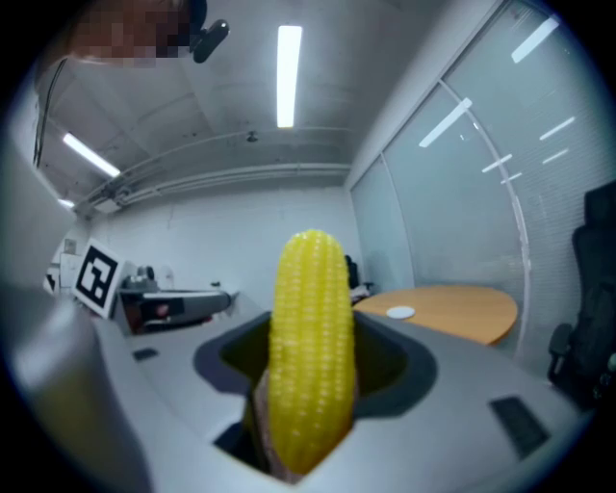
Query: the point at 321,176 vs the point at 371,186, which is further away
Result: point at 321,176
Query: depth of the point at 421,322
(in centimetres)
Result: 53
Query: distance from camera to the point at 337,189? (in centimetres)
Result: 286
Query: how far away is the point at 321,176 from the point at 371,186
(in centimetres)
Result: 125
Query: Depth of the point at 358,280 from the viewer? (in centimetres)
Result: 243
